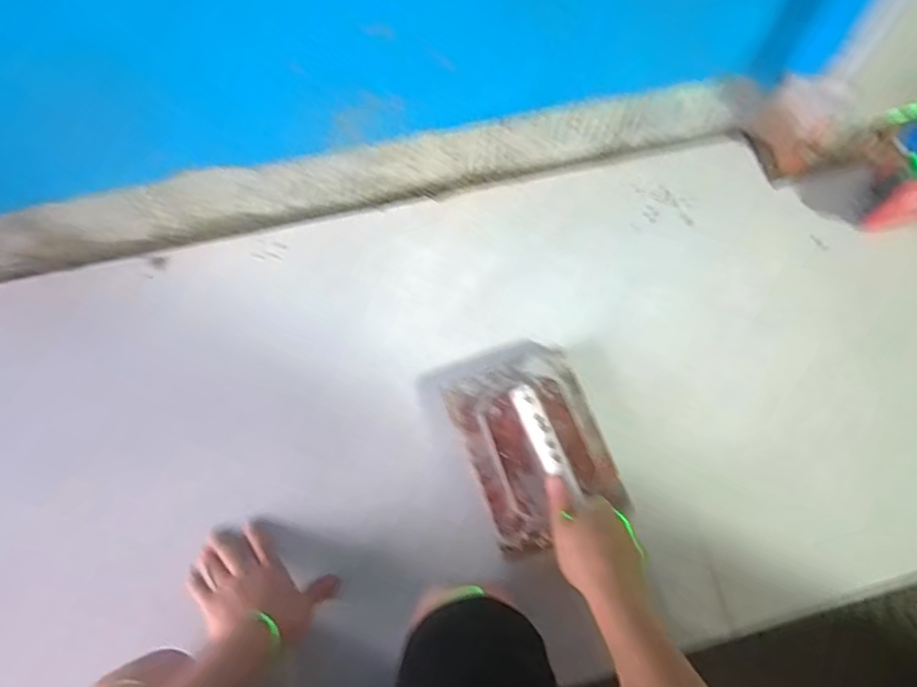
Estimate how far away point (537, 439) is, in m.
0.601
